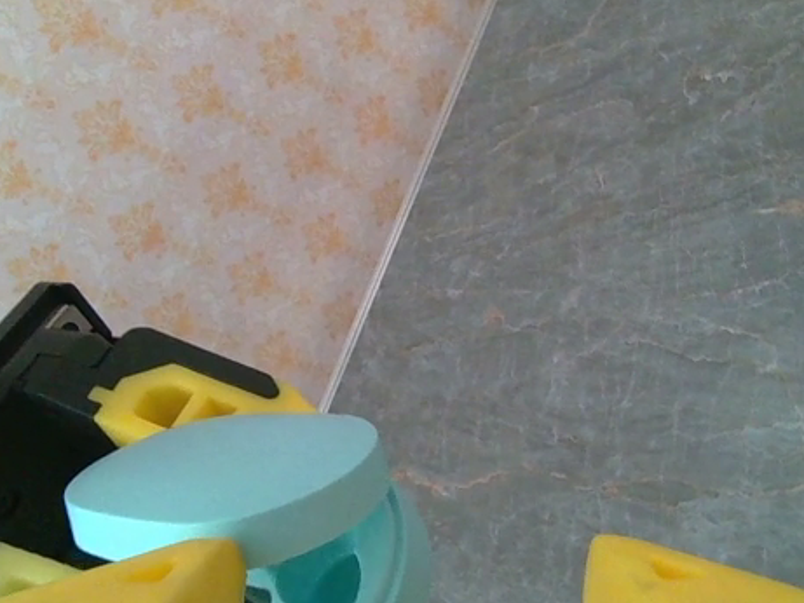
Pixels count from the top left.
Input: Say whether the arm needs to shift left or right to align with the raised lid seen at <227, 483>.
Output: Should be left.
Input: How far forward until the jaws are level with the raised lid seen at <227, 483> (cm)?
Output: Estimated 1.5cm.
